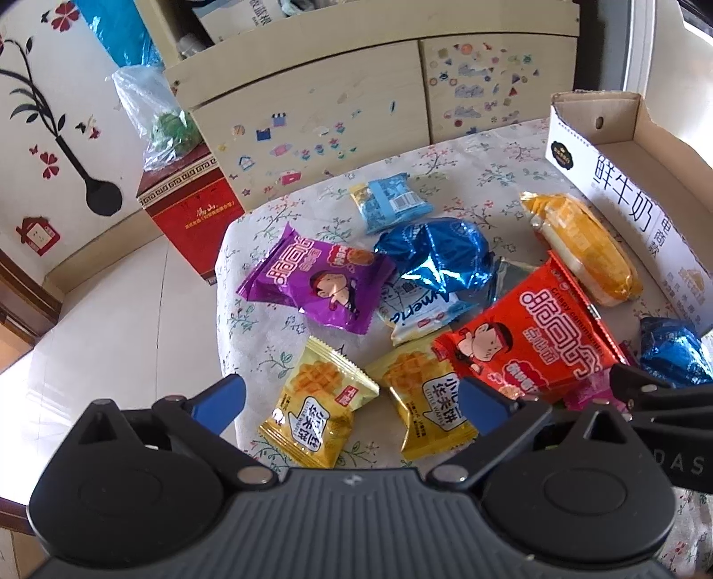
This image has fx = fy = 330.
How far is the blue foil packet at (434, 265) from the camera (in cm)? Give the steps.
Real size ≈ 5.3 cm
Opposite edges: (429, 220), (438, 293)
Size in the image = √((438 - 429)² + (293 - 220)²) = 74 px
Depth = focal length × real size / size in the image = 330 × 5.3 / 74 = 23.6 cm
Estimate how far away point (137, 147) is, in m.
0.688
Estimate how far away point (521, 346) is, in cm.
17.9
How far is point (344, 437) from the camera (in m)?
0.213
